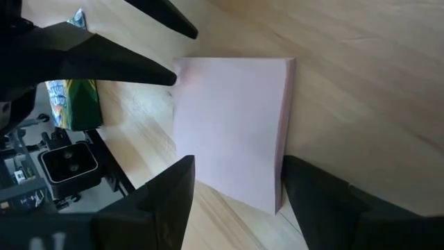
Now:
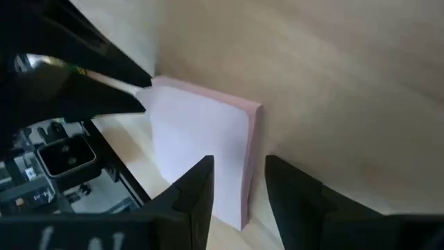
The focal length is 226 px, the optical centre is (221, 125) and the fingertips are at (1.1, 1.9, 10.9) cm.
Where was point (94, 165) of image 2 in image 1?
[95, 174]
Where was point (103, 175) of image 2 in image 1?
[102, 184]
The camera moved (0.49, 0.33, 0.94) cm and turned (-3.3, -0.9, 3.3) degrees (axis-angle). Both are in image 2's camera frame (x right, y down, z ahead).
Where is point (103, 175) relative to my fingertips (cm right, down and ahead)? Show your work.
Same point in image 1: (102, 184)
Lens distortion: small
Without the rotation = (102, 184) rotated by (3.3, 0.9, -3.3) degrees = (111, 176)
Disparity in x = 111 - 103 = 8 px, too small to triangulate
Depth by eye ~ 26.1 cm
Right of the camera ~ -13.8 cm
Down from the camera ~ 5.8 cm
From the fingertips = (right, down, depth) - fingertips = (-13.8, 5.8, 26.1) - (1.1, 1.9, 10.9) = (-14.9, 3.9, 15.2) cm
Between the fingers? no
